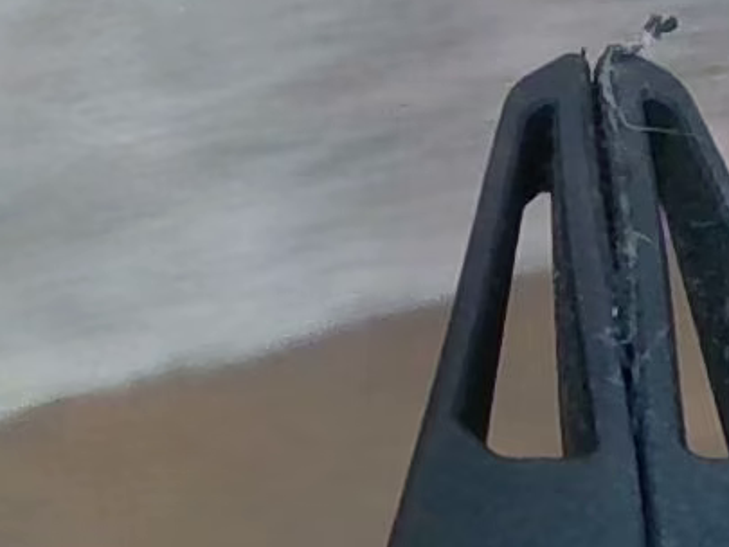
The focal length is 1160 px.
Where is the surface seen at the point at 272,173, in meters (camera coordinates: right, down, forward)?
(-0.016, -0.018, 0.206)

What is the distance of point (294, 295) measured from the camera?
222mm

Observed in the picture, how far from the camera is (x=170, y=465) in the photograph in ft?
0.919

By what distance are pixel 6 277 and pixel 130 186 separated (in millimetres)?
59

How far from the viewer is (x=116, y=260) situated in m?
0.246

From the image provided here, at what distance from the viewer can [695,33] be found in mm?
146

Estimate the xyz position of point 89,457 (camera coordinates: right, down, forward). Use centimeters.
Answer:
(-6.6, 4.4, 29.9)

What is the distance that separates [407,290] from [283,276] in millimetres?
27

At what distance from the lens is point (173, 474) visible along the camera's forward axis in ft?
0.922

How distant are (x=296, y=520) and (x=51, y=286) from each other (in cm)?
7.4

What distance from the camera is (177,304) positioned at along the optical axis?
244 millimetres

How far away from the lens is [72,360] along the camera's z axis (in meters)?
0.279

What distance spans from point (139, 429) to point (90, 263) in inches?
1.84

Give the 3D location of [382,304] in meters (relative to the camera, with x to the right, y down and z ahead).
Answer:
(0.004, 0.005, 0.211)

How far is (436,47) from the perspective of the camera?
17.2 centimetres

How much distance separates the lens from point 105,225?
0.796ft
